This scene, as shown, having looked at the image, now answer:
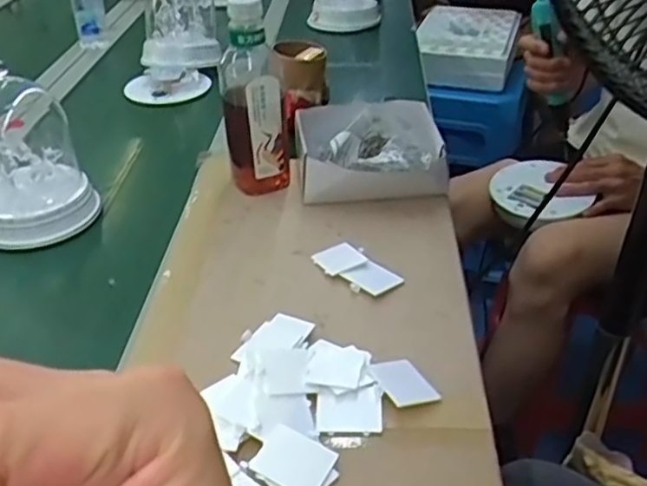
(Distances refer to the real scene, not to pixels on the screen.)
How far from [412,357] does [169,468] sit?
1.692 ft

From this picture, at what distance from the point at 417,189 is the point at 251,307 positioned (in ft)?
0.868

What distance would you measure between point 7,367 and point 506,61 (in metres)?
1.408

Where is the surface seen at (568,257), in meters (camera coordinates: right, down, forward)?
(0.336, 0.020, 0.941)

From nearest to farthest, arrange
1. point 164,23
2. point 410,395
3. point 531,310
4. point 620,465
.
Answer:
point 410,395, point 620,465, point 531,310, point 164,23

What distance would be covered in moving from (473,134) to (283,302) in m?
0.881

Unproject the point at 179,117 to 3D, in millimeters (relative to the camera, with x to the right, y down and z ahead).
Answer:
(-297, -259, 1417)

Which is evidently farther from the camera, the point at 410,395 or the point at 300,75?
the point at 300,75

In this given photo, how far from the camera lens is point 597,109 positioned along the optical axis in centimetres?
111.9

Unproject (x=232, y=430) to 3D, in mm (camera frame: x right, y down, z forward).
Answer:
(-74, 153, 558)

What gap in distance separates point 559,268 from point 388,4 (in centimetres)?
87.3

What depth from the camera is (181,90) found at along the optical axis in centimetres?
125.6

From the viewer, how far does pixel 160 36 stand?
130.1cm

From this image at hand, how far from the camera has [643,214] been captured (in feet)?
2.230

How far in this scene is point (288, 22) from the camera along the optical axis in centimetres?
158.5

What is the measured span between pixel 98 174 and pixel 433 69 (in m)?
0.850

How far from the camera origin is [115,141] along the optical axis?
1.600 metres

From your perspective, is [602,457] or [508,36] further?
[508,36]

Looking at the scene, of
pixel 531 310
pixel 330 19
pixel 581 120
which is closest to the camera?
pixel 531 310

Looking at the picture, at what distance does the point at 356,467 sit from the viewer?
21.51 inches

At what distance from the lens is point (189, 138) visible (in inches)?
57.42

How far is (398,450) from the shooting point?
1.831 feet
